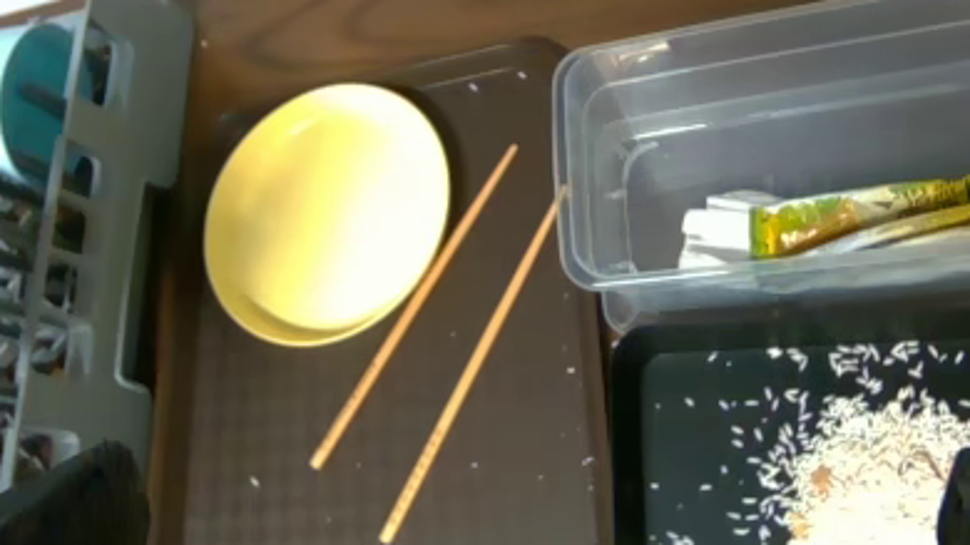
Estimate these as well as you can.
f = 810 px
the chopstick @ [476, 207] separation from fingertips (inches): 17.2
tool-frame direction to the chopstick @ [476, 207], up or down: down
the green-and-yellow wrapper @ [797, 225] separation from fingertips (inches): 14.3
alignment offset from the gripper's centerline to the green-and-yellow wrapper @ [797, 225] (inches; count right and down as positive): (5.4, 4.3)
